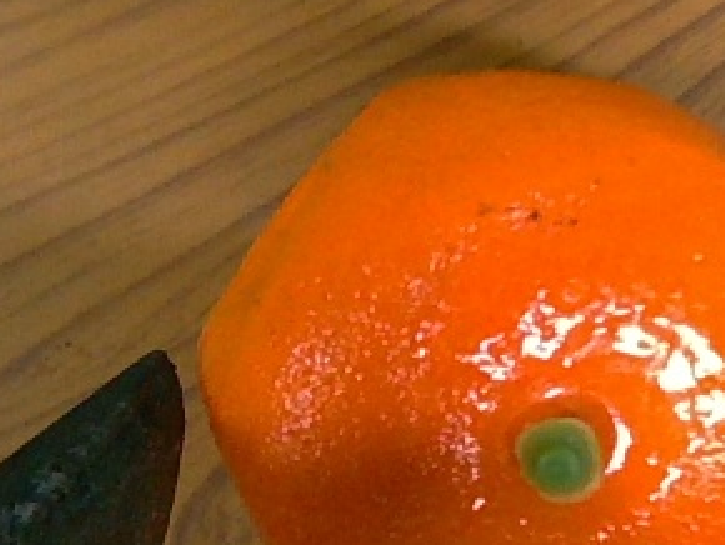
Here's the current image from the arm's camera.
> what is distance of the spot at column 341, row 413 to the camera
Close to 9.4 centimeters.
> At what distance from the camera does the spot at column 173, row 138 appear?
Its depth is about 14.7 centimeters.
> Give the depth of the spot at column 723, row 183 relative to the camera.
The depth is 9.5 centimeters.
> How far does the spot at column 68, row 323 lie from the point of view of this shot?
14.8 centimeters or so.
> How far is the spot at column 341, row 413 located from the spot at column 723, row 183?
About 4.3 centimeters, straight-line.
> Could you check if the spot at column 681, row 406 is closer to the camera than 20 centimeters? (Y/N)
Y
